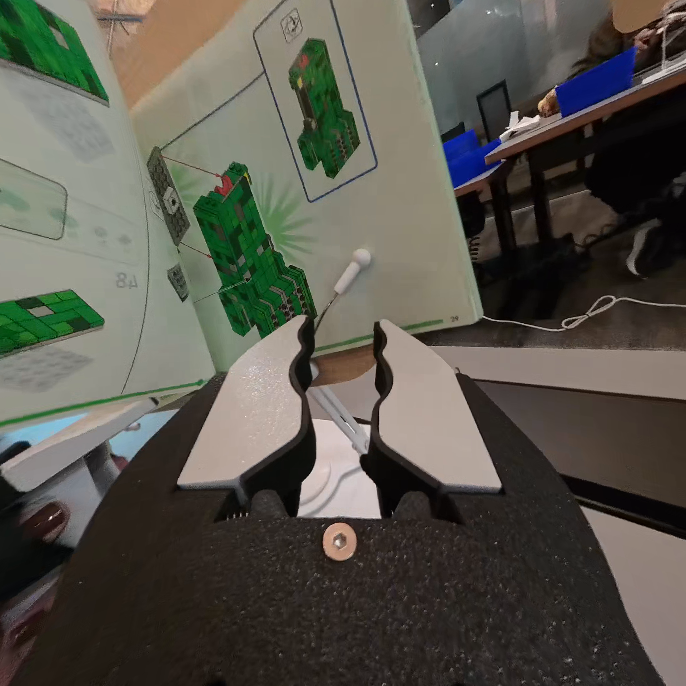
Question: How far back from the lens is the spot at pixel (145, 172), in meters? A rough figure will do.
Answer: 0.18m

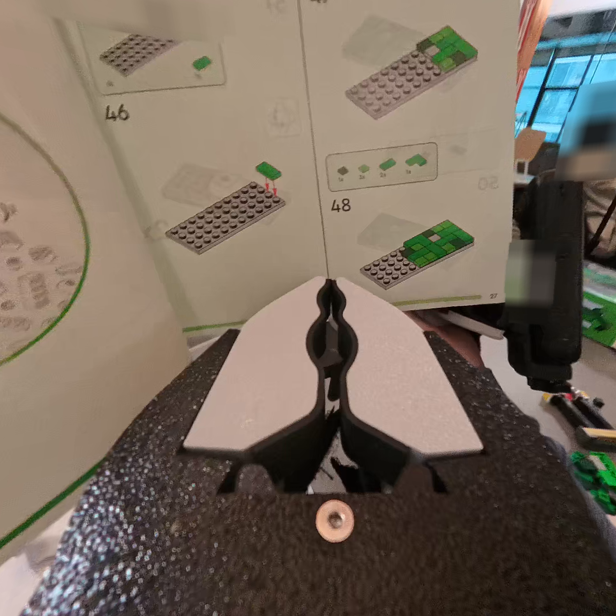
Question: How far back from the lens is the spot at pixel (463, 257), in meters? A rough figure will do.
Answer: 0.16m

